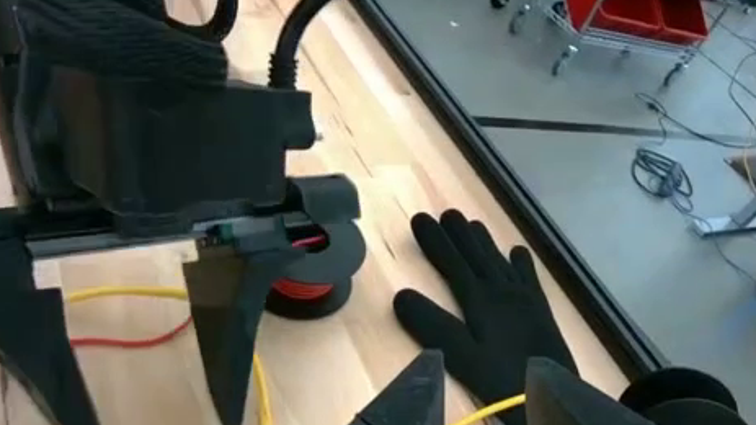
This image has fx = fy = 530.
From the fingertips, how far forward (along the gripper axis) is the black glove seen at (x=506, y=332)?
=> 0.209 metres ahead.
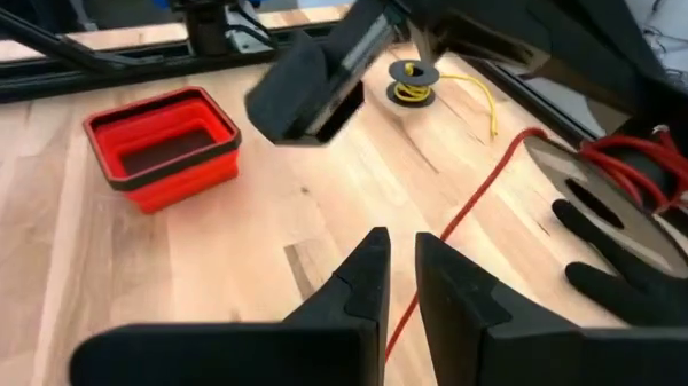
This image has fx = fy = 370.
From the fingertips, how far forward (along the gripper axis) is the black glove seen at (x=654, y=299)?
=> 0.141 metres ahead.
